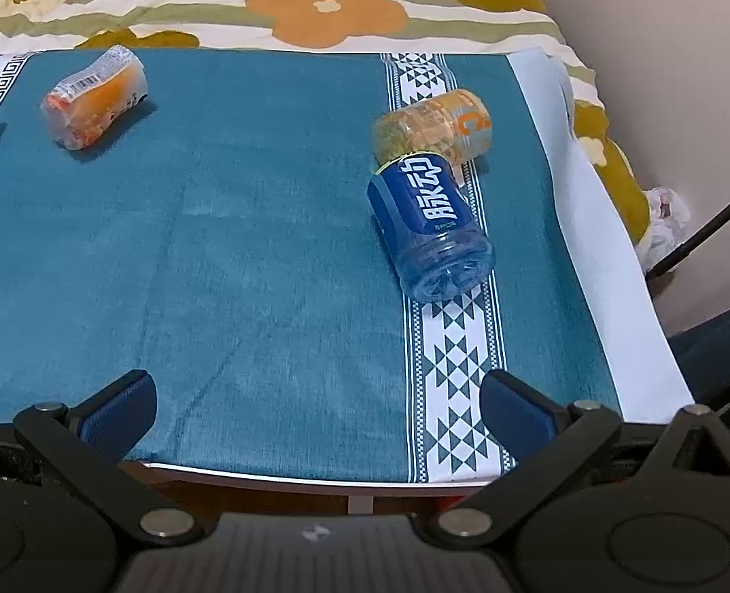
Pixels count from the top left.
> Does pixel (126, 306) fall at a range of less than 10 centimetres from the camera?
No
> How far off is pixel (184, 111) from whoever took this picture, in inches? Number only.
15.7
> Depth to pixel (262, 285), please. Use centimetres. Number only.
33.3
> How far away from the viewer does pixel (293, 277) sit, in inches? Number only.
13.4
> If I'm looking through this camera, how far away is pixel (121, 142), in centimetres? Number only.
37.4
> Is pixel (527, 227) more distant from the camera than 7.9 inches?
Yes
